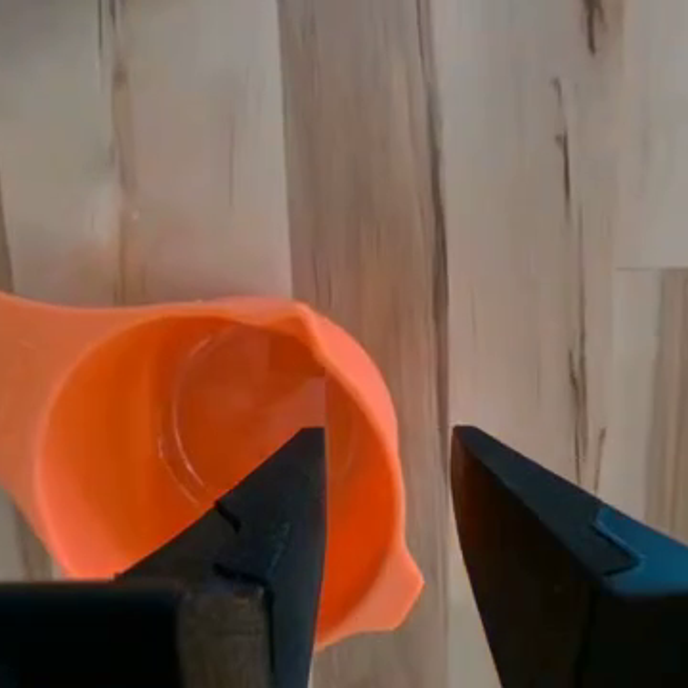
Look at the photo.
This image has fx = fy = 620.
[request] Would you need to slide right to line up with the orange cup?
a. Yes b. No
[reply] b
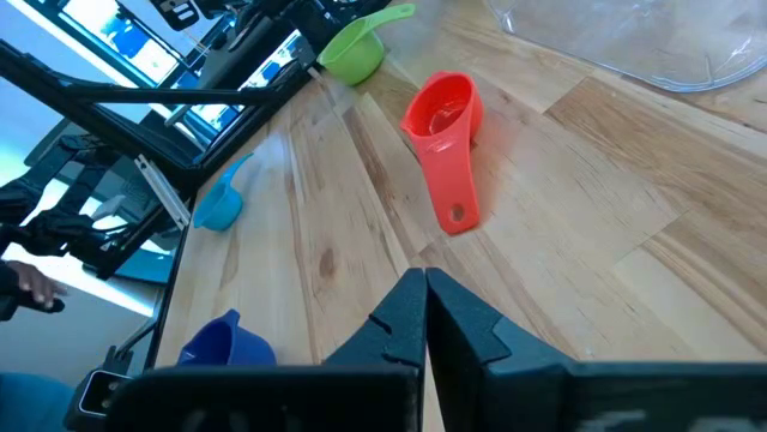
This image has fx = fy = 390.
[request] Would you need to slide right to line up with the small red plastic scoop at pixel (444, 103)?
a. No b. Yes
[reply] b
